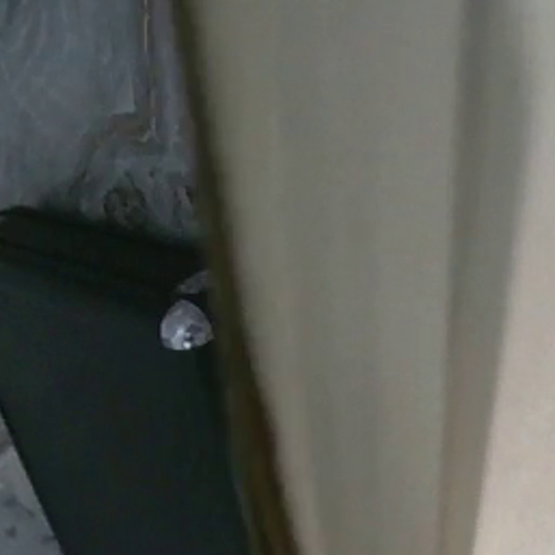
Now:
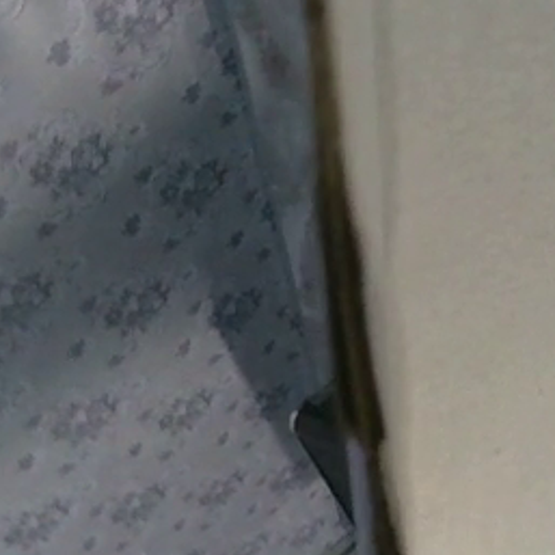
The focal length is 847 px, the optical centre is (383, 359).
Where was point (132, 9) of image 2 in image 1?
out of view
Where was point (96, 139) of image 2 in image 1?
out of view
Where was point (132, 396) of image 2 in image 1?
out of view
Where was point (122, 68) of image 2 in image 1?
out of view
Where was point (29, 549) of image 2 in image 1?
out of view
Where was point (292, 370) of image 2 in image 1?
out of view
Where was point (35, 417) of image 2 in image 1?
out of view
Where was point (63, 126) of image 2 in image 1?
out of view
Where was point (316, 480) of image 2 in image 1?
out of view
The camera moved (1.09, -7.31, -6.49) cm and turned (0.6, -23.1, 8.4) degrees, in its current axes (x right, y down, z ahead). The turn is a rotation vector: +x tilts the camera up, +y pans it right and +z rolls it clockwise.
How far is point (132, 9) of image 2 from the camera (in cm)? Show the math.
In image 1: out of view, so can't triangulate
Depth ≈ 43.5 cm
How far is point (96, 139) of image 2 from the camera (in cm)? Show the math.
In image 1: out of view, so can't triangulate
Depth ≈ 46.0 cm
